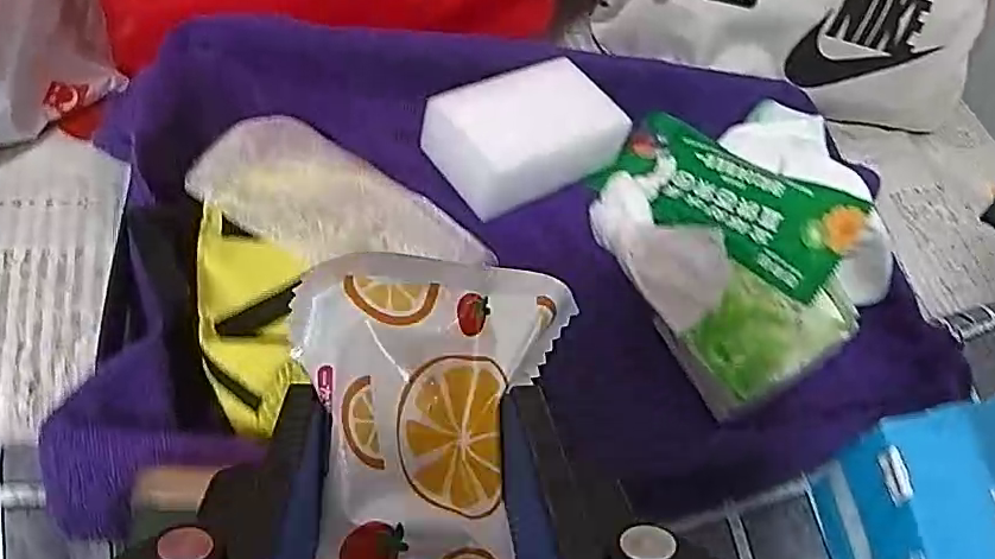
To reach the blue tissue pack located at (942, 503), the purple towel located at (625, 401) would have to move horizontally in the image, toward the right.
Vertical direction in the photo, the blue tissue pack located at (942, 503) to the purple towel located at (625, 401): up.
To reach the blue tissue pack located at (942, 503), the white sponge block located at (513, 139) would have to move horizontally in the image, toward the right.
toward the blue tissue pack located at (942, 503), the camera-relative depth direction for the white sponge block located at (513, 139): closer
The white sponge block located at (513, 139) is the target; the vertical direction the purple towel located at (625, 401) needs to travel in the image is up.
